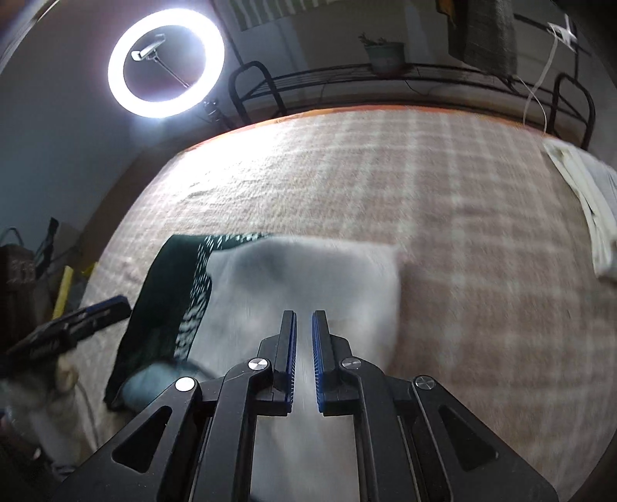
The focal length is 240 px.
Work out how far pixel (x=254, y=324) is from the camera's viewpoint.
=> approx. 0.154 meters
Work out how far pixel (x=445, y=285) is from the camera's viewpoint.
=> approx. 0.141 meters
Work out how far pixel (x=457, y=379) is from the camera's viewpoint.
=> approx. 0.107 meters
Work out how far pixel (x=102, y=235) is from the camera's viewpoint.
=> approx. 1.274 meters
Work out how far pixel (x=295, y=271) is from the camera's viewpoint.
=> approx. 0.165 meters
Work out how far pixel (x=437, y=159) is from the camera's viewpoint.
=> approx. 0.205 meters
